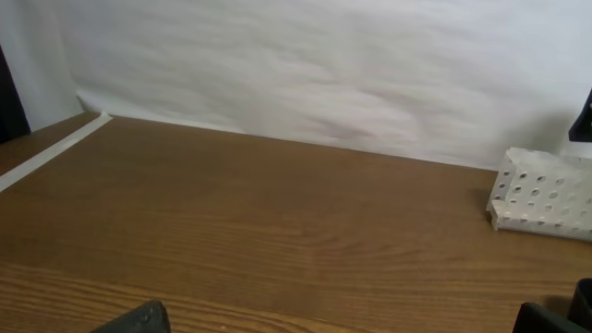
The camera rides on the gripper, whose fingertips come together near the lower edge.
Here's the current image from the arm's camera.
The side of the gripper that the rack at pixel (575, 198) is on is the right.
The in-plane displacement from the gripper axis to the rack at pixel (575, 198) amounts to 0.268 m right and 0.124 m down.
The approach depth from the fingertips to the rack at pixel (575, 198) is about 0.329 m.
